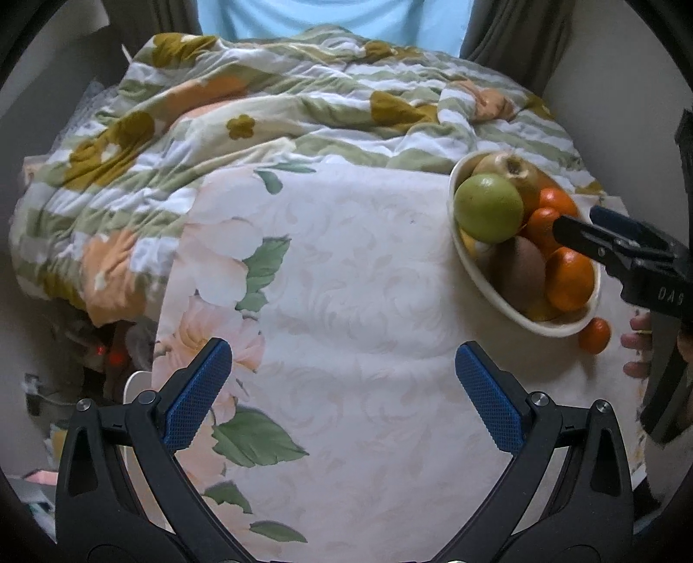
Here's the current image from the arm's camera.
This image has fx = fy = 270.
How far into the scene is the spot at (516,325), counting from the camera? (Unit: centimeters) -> 19.5
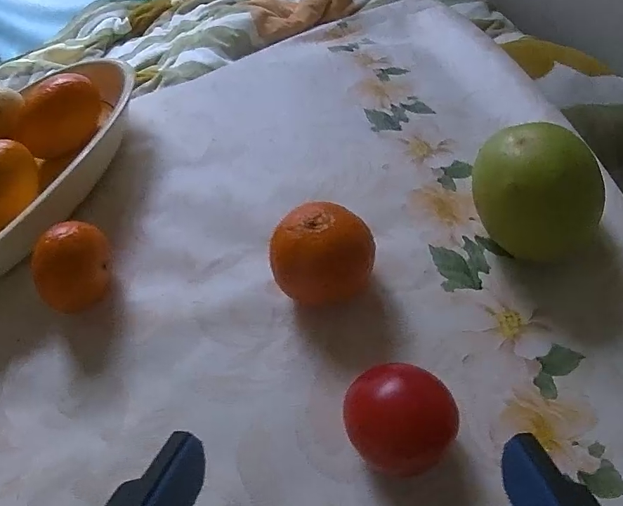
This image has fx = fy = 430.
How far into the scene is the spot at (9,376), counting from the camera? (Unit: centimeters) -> 15.6
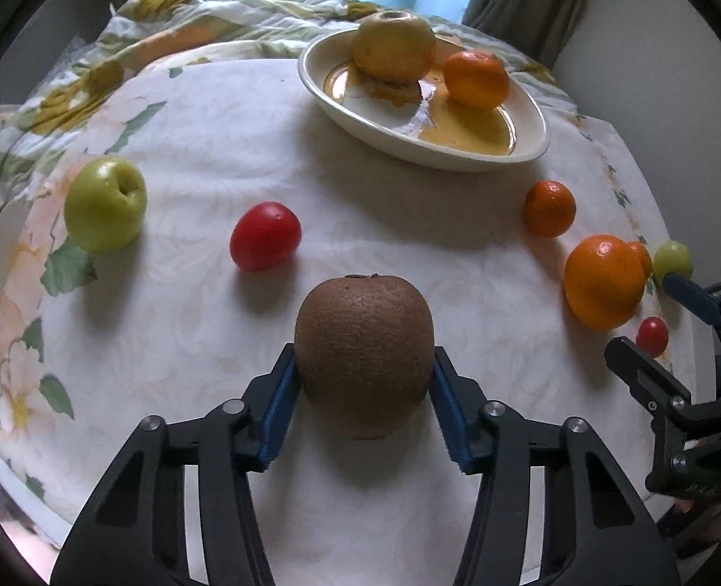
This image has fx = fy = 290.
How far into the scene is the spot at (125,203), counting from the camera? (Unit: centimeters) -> 10.9
